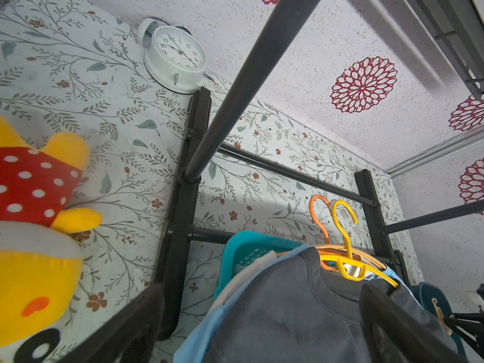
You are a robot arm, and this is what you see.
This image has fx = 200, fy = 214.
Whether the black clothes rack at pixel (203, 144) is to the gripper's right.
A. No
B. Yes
A
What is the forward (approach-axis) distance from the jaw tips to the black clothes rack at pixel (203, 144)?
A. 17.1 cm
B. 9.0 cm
A
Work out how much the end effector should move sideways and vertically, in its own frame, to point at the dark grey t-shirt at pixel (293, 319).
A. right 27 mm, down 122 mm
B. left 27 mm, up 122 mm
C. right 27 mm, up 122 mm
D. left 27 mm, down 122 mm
A
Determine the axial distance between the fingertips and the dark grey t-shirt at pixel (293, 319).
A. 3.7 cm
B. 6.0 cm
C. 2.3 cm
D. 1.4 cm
B
